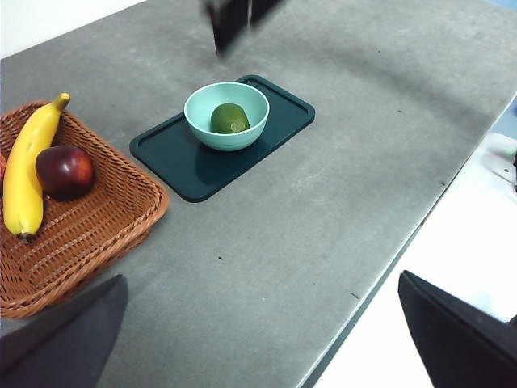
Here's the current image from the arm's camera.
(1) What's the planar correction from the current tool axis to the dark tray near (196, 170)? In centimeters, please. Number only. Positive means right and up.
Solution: (-9.7, -7.9)
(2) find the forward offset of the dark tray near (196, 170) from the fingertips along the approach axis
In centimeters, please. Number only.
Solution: 39.2
